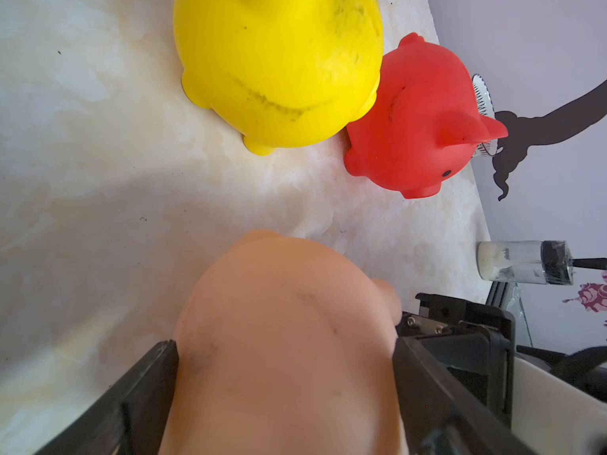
Relative to where the gripper currently aims, the red piggy bank @ (x=423, y=129) lies 10.5 cm right and 4.8 cm up.
Relative to where the gripper currently aims, the yellow piggy bank @ (x=280, y=44) lies 0.0 cm left and 9.5 cm up.
Looking down the gripper's axis, the fingertips are behind the yellow piggy bank @ (x=280, y=44) by 6.3 cm.
Moving straight along its axis, the tool tip reaches the level of the red piggy bank @ (x=423, y=129) after 13.8 cm.
